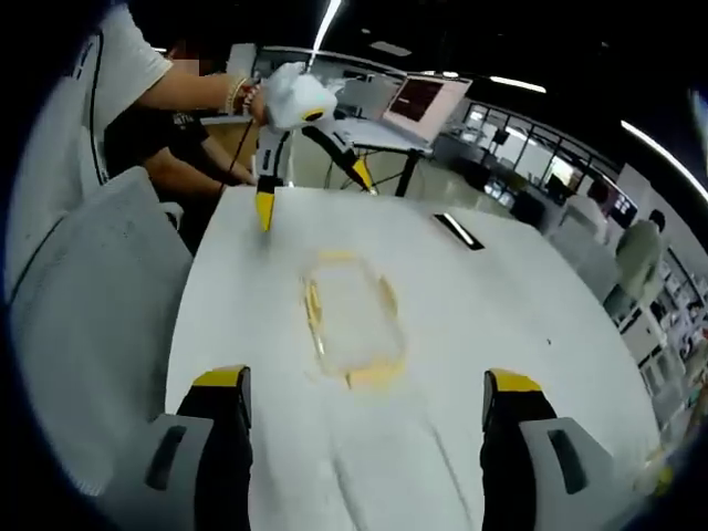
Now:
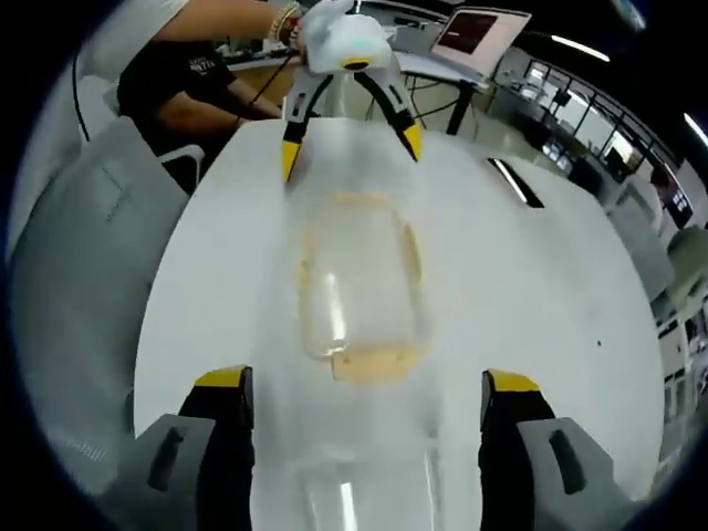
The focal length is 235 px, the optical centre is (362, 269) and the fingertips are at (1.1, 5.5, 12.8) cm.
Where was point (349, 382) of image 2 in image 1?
[354, 390]
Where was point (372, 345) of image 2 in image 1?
[367, 363]
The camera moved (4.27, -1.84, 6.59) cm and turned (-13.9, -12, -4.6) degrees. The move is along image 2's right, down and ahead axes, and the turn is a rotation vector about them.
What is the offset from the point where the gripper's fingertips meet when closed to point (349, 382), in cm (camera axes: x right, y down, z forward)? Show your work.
Match in image 1: (354, 390)
Lens distortion: too large to triangulate
Depth ≈ 16.6 cm
Right of the camera ≈ -1.0 cm
Down from the camera ≈ 8.7 cm
Offset = (right, down, depth) − fingertips = (-1.0, 8.7, 16.6) − (1.1, 5.5, 12.8) = (-2.1, 3.2, 3.8) cm
Would closing now pinch that exact spot? no
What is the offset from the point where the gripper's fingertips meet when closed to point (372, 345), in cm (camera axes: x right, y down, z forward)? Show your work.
Match in image 1: (367, 363)
Lens distortion: too large to triangulate
Depth ≈ 18.3 cm
Right of the camera ≈ 0.8 cm
Down from the camera ≈ 6.2 cm
Offset = (right, down, depth) − fingertips = (0.8, 6.2, 18.3) − (1.1, 5.5, 12.8) = (-0.3, 0.7, 5.5) cm
Would closing now pinch that exact spot? no
